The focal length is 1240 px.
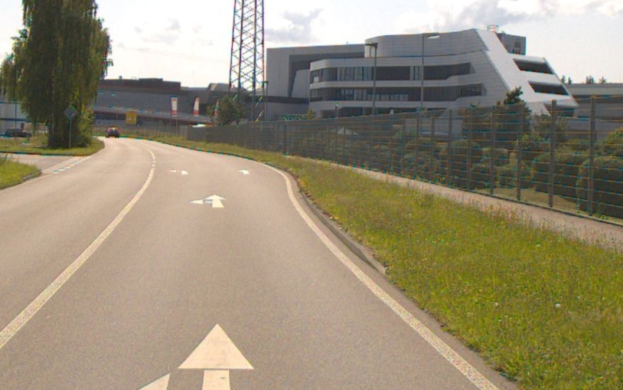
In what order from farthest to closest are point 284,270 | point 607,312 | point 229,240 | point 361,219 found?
point 361,219 → point 229,240 → point 284,270 → point 607,312

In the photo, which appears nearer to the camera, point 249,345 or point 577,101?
point 249,345

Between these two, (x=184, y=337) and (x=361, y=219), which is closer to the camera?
(x=184, y=337)

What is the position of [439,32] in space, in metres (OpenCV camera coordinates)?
(7.17, -8.65, 68.99)

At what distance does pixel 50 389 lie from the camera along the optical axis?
7461 millimetres

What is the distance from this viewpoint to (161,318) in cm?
1044

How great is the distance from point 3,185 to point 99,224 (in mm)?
12174

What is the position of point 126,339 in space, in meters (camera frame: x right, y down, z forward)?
(-1.39, 1.03, 9.33)

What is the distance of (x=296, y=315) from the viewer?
35.1 ft

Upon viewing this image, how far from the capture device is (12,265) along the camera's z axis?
46.5ft

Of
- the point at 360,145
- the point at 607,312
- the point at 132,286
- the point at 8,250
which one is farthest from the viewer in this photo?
the point at 360,145

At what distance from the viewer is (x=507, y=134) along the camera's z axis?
2917 centimetres

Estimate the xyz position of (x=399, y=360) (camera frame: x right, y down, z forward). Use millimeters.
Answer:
(605, 1087, 8643)

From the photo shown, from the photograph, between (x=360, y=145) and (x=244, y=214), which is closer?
(x=244, y=214)

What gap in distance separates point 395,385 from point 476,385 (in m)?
0.51

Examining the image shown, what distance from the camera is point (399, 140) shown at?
4369cm

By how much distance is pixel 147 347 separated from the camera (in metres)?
8.94

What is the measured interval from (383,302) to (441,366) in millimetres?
3169

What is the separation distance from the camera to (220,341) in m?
9.26

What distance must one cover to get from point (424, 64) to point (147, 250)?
53593mm

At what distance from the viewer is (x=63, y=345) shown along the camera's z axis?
8.91 meters

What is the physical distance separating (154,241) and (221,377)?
31.5ft

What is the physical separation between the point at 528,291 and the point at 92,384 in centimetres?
493
